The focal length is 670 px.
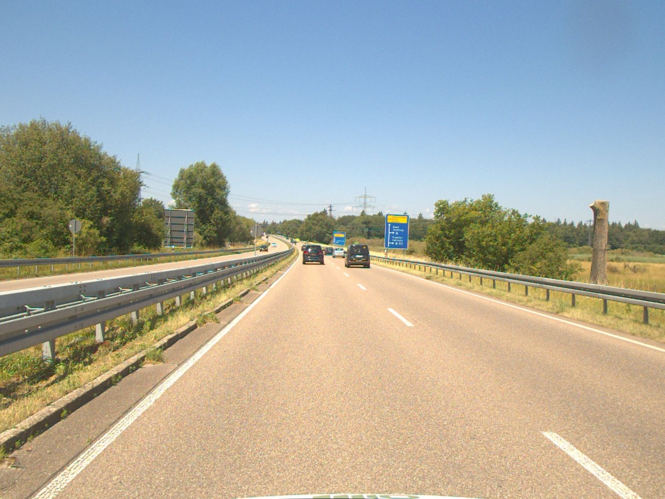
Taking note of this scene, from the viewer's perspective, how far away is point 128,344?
32.2 ft

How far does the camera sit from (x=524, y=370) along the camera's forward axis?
28.7ft

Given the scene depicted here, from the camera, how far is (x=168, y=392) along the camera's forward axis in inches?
284

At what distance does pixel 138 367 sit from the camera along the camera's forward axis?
8.41 m

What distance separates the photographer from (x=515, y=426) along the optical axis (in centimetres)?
603

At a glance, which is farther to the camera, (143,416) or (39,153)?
(39,153)

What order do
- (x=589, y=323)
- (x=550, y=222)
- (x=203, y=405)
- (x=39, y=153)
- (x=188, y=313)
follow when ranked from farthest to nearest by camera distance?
(x=39, y=153) > (x=550, y=222) > (x=589, y=323) > (x=188, y=313) > (x=203, y=405)

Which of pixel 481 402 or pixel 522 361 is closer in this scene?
pixel 481 402

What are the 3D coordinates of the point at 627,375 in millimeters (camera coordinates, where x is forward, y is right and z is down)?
(8516, 3738, 1517)

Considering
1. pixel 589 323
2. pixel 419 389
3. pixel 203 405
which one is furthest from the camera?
pixel 589 323

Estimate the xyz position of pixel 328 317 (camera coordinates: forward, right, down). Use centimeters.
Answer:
(1514, -8, 146)

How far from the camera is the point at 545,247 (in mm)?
40098

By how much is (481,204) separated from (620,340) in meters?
42.3

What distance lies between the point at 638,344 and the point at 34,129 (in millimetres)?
50554

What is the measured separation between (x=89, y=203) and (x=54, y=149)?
463 cm

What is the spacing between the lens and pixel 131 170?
68.7m

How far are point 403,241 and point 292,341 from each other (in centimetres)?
6118

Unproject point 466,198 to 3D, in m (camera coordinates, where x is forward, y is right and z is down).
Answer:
(54.84, 10.98, -4.00)

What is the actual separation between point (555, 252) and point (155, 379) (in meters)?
35.1

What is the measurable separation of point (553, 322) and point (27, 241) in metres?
37.7

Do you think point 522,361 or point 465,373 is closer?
point 465,373

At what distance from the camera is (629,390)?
751cm

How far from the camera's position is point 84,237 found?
46.3m
